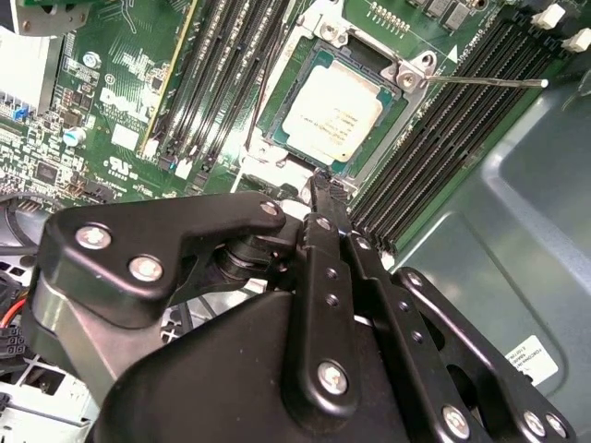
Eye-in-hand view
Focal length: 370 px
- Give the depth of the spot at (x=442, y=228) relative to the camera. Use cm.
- approximately 22.1 cm
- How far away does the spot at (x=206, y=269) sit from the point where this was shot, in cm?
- approximately 10.8 cm
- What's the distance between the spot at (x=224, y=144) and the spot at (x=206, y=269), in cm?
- approximately 11.5 cm
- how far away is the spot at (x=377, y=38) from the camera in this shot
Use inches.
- approximately 7.0 in
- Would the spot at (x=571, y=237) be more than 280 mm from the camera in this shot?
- no
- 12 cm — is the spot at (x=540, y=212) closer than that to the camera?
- no
